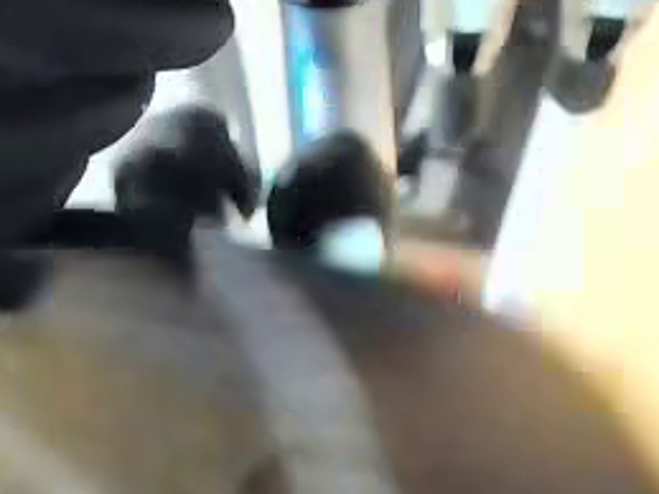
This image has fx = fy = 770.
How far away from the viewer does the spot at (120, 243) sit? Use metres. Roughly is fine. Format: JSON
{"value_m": 0.10}

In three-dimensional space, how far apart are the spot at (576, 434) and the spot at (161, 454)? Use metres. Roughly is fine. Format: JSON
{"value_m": 0.05}

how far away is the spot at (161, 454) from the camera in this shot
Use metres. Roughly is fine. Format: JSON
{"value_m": 0.09}

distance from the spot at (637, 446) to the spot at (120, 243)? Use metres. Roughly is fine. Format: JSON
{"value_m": 0.08}

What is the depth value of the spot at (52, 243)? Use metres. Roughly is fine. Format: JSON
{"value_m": 0.09}

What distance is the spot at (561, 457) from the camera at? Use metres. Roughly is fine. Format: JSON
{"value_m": 0.09}

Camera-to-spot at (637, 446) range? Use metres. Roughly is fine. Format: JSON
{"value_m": 0.11}

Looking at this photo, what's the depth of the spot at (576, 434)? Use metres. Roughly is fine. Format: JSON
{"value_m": 0.10}

